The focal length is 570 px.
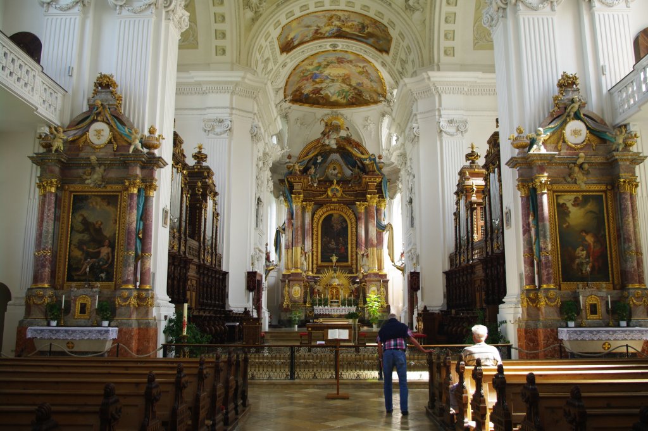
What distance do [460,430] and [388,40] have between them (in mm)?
19119

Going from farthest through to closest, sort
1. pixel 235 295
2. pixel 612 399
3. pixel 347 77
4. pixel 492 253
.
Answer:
pixel 347 77
pixel 235 295
pixel 492 253
pixel 612 399

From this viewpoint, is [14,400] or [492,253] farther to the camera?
[492,253]

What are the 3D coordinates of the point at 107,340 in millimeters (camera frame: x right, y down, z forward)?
(-3649, 2110, 9664)

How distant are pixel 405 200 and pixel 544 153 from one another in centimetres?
1340

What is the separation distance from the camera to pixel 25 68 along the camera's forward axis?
9.88 metres

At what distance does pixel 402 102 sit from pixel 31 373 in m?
17.9

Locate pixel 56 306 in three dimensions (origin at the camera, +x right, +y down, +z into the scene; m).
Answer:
(-4.57, 1.55, 9.78)

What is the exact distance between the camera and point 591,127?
1055 cm

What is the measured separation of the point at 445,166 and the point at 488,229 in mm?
5782

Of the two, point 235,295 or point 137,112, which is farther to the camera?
point 235,295

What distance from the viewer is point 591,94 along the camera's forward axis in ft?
36.8

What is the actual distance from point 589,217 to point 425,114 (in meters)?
10.0

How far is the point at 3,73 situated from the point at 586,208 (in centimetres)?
1028

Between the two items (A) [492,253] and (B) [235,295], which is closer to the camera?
(A) [492,253]

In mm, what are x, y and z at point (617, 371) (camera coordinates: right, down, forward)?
(2849, 1512, 5547)

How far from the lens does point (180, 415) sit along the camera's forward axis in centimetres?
528

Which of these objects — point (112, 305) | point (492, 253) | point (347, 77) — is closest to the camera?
point (112, 305)

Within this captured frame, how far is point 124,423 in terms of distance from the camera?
4559 millimetres

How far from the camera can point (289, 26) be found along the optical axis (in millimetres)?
22578

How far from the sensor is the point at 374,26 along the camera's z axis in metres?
22.7

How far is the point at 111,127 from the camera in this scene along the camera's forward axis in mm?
10578

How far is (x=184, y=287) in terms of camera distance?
13930 mm
